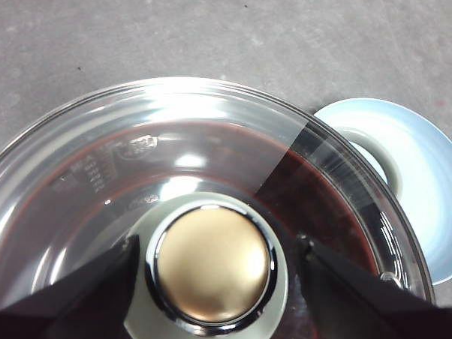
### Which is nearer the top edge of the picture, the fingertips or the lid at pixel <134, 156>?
The lid at pixel <134, 156> is nearer the top of the picture than the fingertips.

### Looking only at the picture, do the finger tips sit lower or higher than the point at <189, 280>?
The finger tips are higher in the picture.

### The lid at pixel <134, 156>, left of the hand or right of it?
Left for the lid at pixel <134, 156>.

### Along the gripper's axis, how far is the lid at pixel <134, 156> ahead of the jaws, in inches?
Approximately 3.8 inches.

